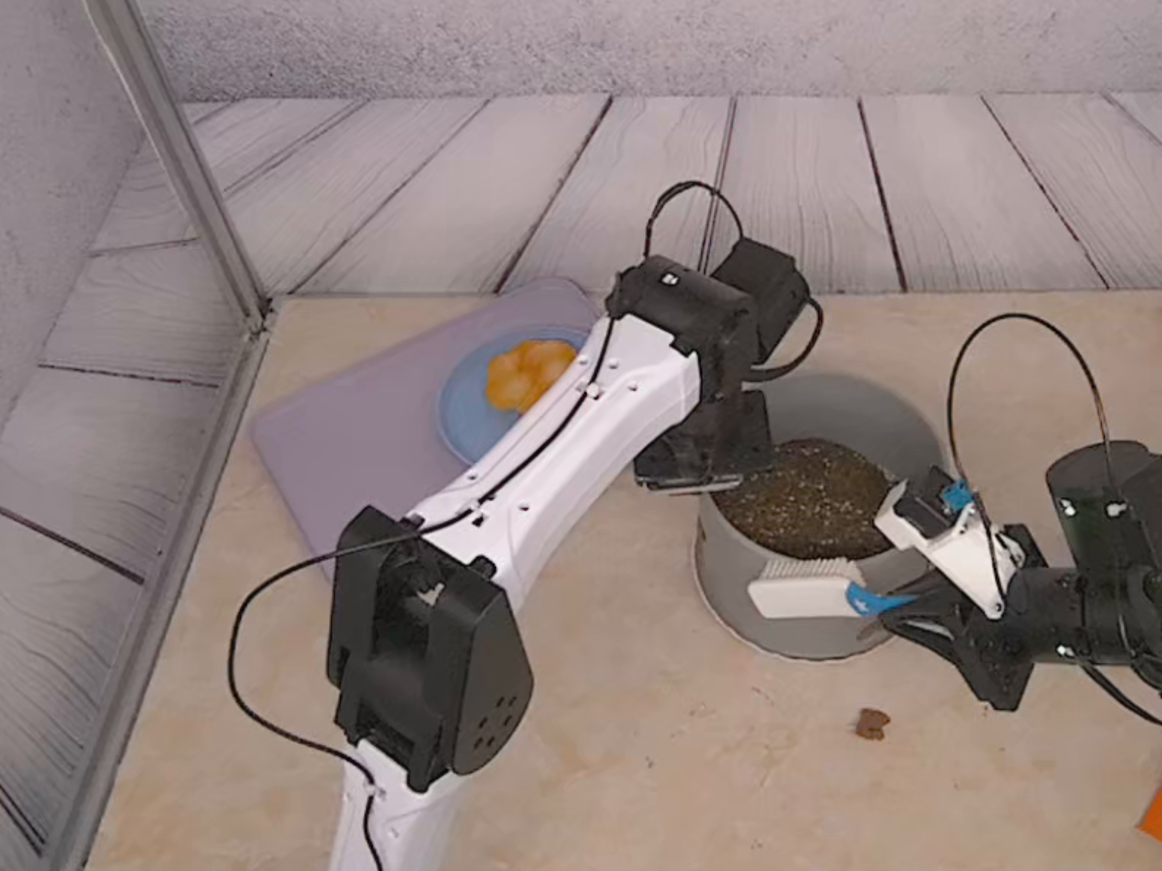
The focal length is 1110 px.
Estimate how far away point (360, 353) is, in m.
1.192
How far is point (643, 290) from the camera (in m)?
0.647
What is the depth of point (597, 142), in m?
1.116
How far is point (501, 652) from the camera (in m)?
0.539
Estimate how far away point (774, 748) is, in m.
0.908
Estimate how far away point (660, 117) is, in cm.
109.5
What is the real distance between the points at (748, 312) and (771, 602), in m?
0.260
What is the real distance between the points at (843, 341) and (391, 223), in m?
0.507
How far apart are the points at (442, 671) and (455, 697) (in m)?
0.014
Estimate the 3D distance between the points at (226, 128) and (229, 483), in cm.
35.3
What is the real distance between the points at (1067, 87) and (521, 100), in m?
0.530
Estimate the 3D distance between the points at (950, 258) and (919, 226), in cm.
6.1
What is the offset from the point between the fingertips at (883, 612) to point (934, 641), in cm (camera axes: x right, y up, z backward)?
2.9, -1.3, 3.0
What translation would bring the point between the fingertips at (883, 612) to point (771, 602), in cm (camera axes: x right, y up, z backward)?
-7.1, -0.7, -7.0
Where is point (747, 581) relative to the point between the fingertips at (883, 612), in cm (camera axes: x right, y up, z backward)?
-9.0, 0.8, -7.0
